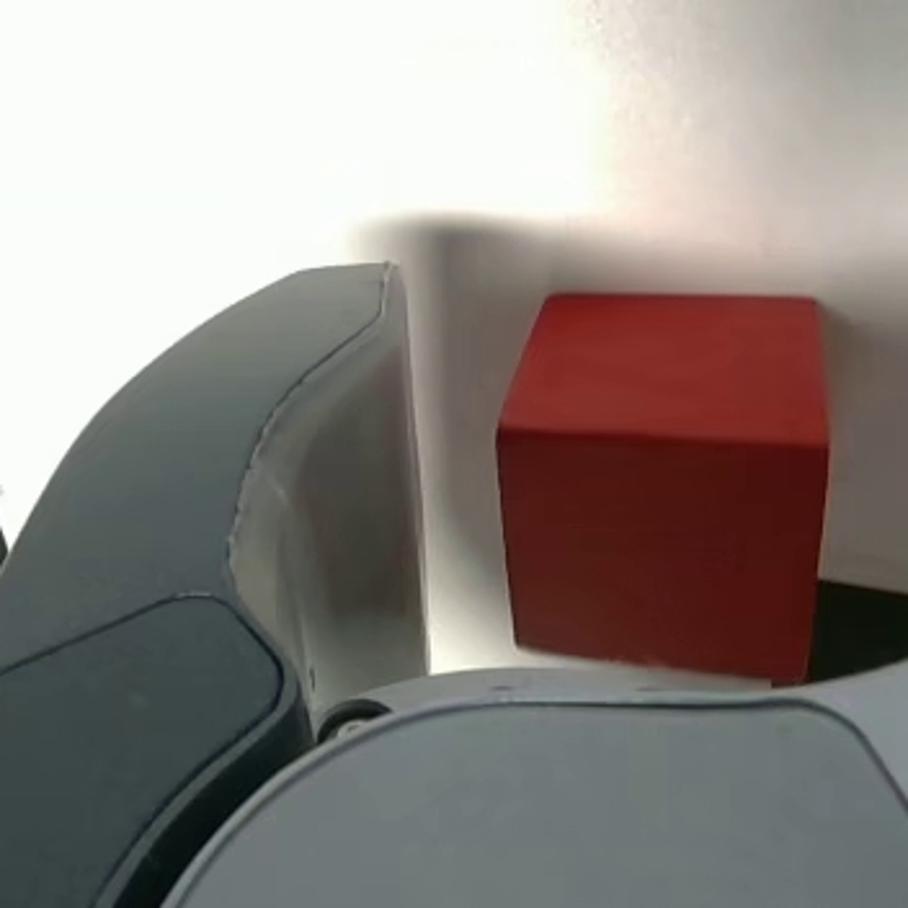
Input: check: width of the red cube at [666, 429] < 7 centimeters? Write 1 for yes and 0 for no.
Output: 1
